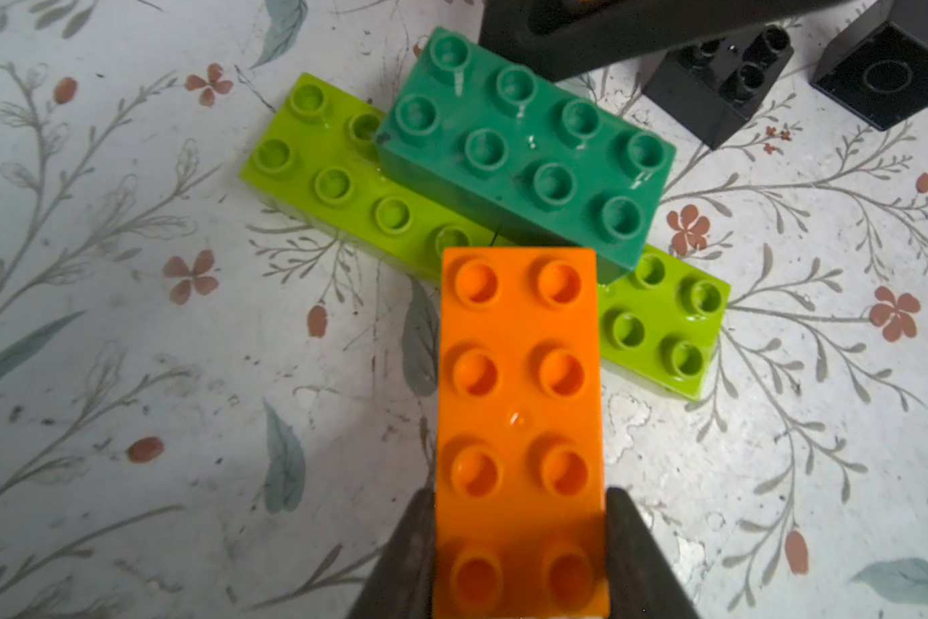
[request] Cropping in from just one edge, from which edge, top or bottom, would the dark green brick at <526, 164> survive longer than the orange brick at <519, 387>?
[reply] Bottom.
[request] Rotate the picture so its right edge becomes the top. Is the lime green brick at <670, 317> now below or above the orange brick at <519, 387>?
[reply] Above.
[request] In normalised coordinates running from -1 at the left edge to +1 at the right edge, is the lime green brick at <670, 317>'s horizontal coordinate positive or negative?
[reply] Positive.
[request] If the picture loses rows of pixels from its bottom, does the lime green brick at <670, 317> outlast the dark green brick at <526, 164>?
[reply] No.
